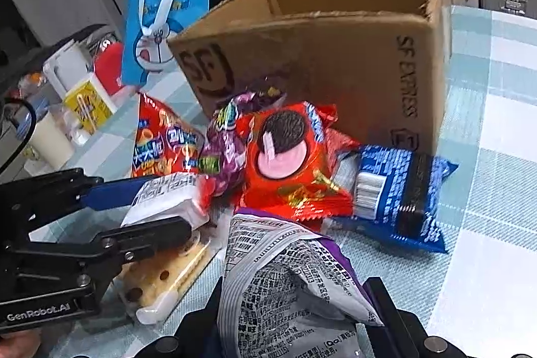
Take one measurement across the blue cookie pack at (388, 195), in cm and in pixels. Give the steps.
True span ≈ 4.7 cm
Endpoints: (354, 191), (438, 203)
Span in pixels = √((438 - 354)² + (203 - 191)²) = 85 px
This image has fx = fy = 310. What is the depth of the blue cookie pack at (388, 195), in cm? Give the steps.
Depth = focal length × true span / span in pixels = 310 × 4.7 / 85 = 17.1 cm
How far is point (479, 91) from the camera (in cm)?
24.0
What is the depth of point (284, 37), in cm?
17.1
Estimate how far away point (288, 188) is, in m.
0.166
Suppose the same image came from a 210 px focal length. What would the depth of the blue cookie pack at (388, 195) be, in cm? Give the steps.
Depth = focal length × true span / span in pixels = 210 × 4.7 / 85 = 11.6 cm
